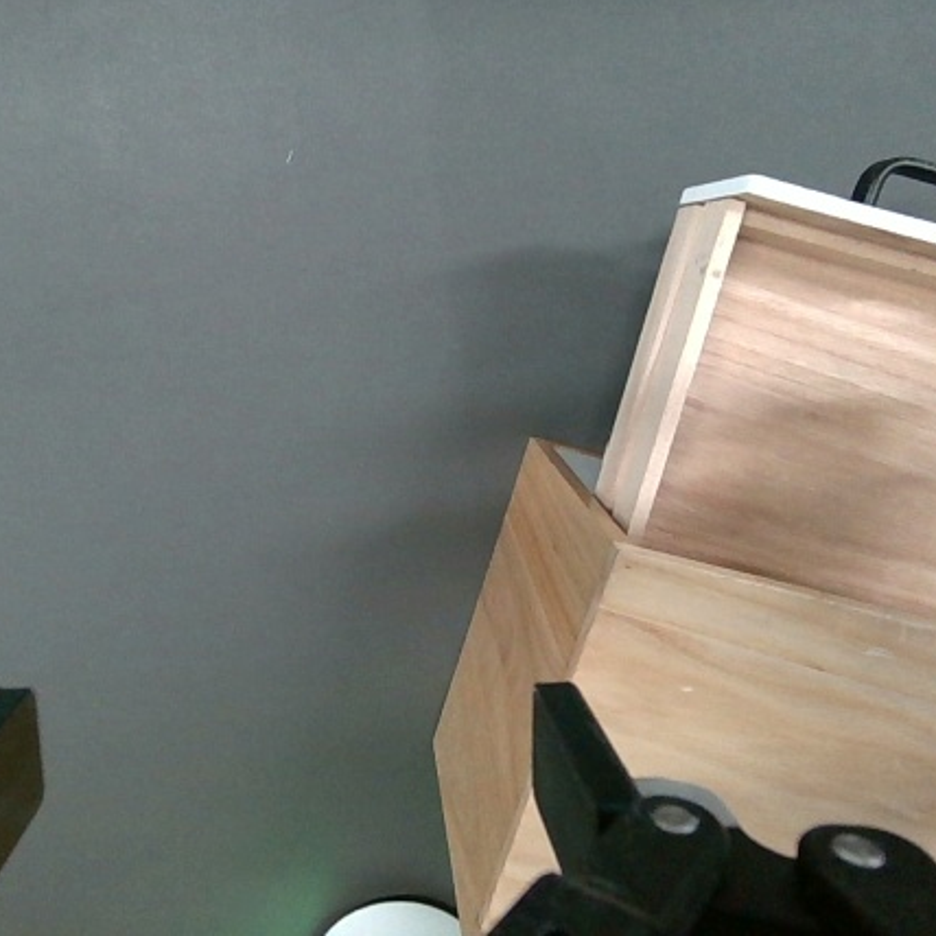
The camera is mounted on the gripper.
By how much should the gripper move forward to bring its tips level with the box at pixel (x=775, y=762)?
10 in
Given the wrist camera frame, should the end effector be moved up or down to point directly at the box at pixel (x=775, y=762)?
down
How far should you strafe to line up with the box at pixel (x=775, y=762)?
right 9 in
